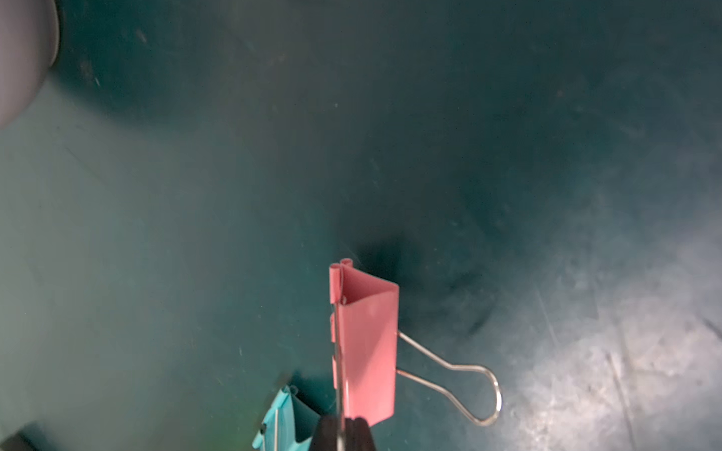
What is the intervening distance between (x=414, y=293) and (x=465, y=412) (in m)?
0.046

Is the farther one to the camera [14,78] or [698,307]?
[14,78]

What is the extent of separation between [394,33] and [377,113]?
20mm

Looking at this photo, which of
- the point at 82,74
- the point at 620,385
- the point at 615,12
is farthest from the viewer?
the point at 82,74

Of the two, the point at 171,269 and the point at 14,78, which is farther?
the point at 171,269

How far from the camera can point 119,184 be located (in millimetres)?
165

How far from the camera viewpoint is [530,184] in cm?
9.9

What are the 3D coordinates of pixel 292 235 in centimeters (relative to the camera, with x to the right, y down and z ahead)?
(-2.8, 0.4, 13.3)

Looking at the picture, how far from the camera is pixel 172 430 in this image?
218mm

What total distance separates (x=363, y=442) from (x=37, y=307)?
0.315m

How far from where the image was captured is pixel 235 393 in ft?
0.580

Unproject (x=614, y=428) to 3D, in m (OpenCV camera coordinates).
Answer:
(0.078, 0.059, 0.108)

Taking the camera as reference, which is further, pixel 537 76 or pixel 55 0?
pixel 55 0

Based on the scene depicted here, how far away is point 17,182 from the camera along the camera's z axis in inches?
8.07

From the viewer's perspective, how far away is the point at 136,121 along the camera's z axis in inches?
5.84

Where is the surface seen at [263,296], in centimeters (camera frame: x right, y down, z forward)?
(-4.5, 3.0, 14.8)

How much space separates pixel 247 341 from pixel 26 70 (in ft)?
0.462

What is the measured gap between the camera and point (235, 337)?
0.538ft

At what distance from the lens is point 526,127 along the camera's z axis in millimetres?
95

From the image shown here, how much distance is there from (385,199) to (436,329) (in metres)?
0.047

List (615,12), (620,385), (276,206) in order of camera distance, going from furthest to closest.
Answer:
(276,206) > (620,385) > (615,12)

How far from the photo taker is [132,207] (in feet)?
0.546

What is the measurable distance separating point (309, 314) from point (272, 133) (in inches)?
2.75
